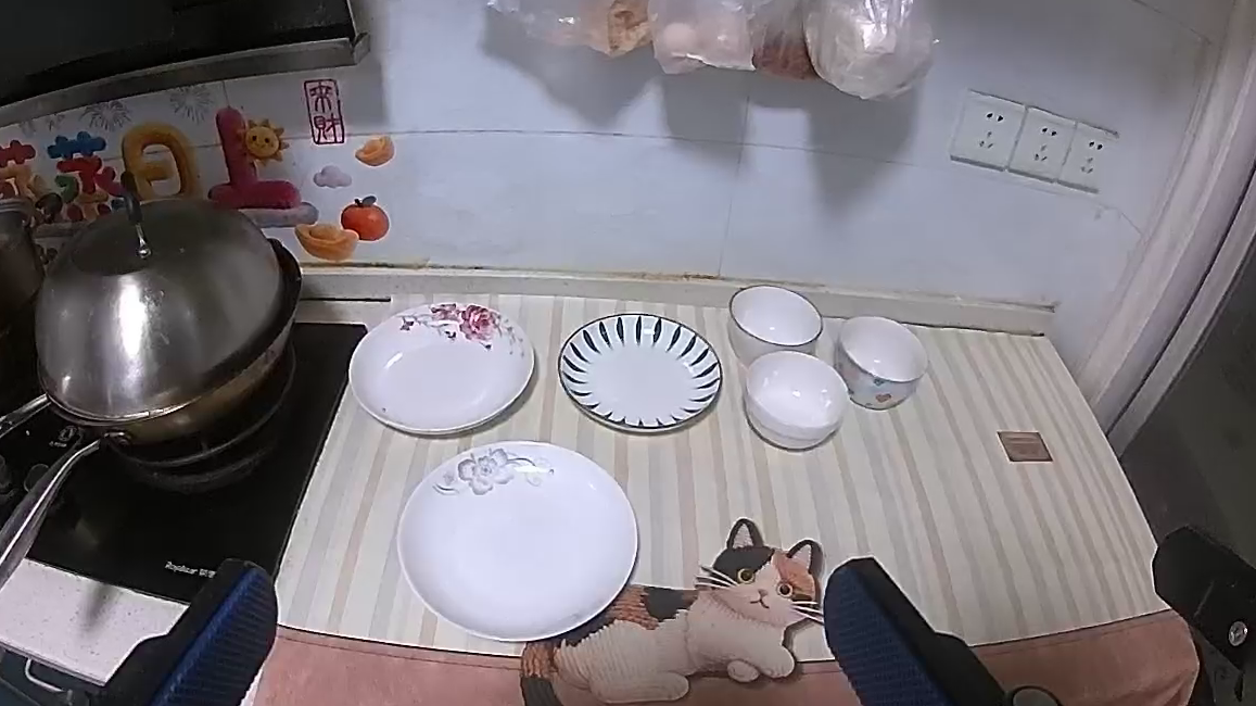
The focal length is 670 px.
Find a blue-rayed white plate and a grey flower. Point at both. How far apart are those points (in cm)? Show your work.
Blue-rayed white plate: at (639, 373), depth ~ 75.7 cm
Grey flower: at (518, 539), depth ~ 59.8 cm
Gap in the image plane ~ 20.2 cm
Depth gap = 75.7 - 59.8 = 15.9 cm
Distance = sqrt(gap in the image plane**2 + depth gap**2) = sqrt(20.2**2 + 15.9**2) = 25.7 cm
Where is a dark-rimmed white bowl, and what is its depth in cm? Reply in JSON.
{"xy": [775, 322], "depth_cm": 75.0}
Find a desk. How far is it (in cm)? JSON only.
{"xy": [958, 522], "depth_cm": 59.1}
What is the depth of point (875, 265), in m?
0.787
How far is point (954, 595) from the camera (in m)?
0.530
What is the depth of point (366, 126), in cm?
71.0
